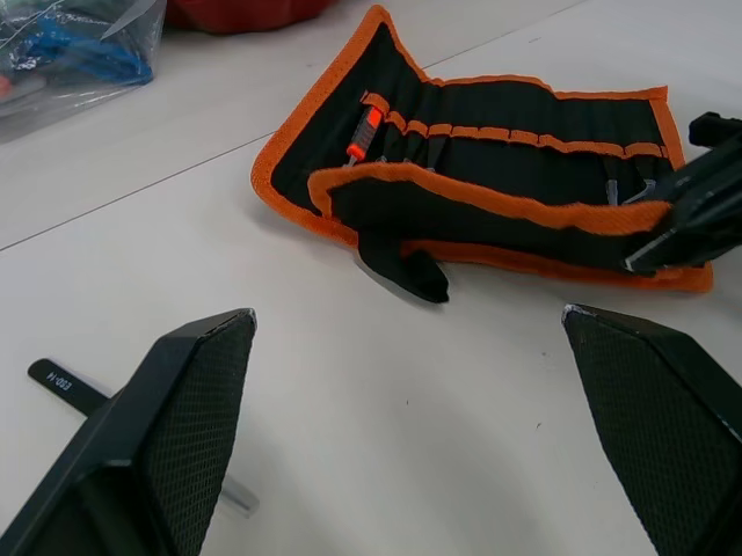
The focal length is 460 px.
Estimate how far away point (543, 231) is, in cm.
16.7
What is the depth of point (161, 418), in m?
0.060
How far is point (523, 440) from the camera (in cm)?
14.9
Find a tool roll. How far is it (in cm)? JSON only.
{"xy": [499, 170], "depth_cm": 23.9}
